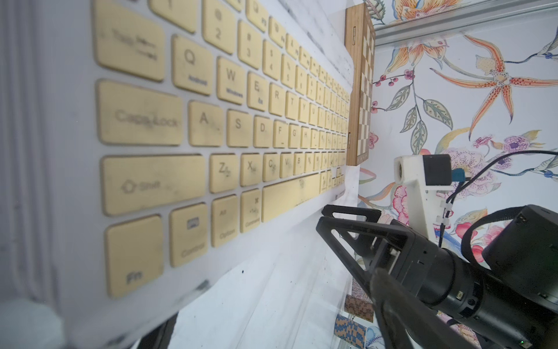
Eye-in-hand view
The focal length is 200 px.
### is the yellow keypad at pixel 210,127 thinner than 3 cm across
Yes

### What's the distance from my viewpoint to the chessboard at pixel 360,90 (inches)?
Around 12.7 in.

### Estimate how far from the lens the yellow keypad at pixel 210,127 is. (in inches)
2.7 in from the camera.

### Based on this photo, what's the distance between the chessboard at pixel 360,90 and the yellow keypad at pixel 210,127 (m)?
Just about 0.320 m.

